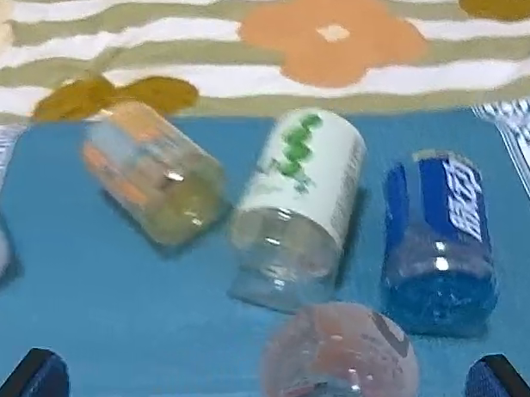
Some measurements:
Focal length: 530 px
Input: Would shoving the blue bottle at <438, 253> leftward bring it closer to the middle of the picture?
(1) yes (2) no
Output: (1)
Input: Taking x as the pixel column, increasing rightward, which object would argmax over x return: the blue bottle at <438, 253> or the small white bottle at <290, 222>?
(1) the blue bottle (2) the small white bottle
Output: (1)
